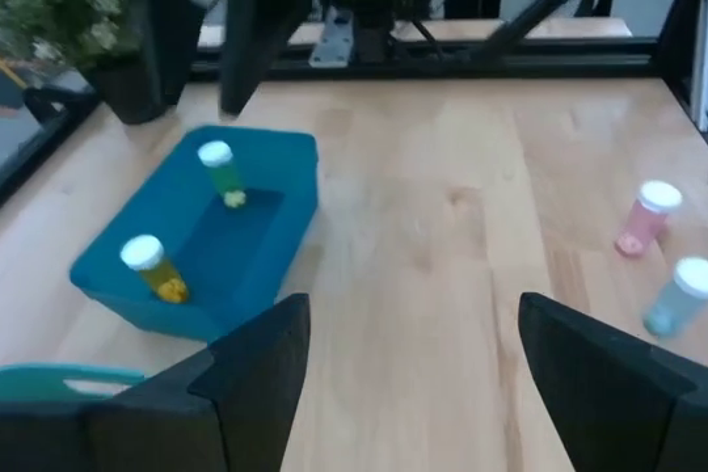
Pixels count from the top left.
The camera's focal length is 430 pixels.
### How far away along the pointing direction is the pink bottle at x=658, y=198 from the gripper fingertips?
Around 19.7 cm to go.

### How far in front of the end effector tip, along its axis, is the blue bin at x=231, y=247?
The blue bin at x=231, y=247: 25.6 cm.

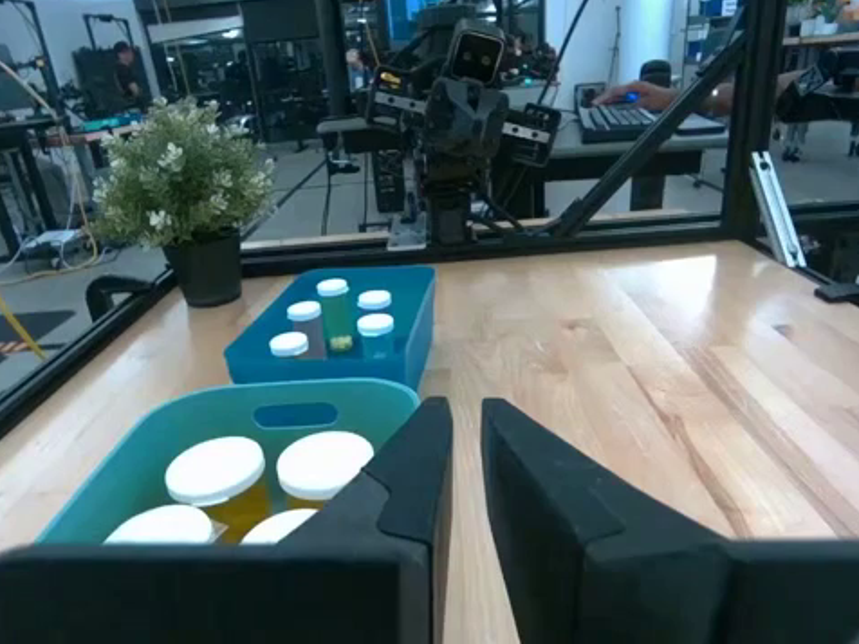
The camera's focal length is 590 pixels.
### How far away along the pointing direction is the blue bin at x=255, y=367 from the gripper fingertips?
Around 25.3 cm to go.

### How far in front of the end effector tip, along its axis, is the white cap at x=323, y=460?
The white cap at x=323, y=460: 13.5 cm.

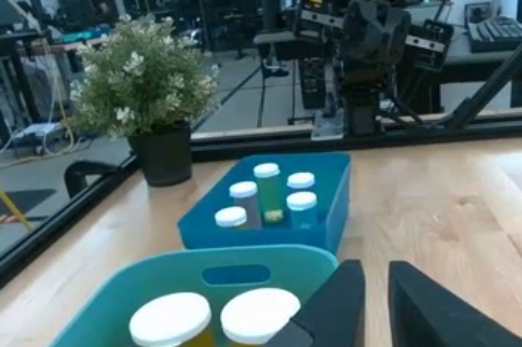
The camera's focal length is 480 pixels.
### How far away along the pointing direction is the blue bin at x=203, y=235 from the gripper fingertips?
Around 25.3 cm to go.

### How far in front of the end effector tip, along its axis, is the white cap at x=167, y=322?
The white cap at x=167, y=322: 13.1 cm.

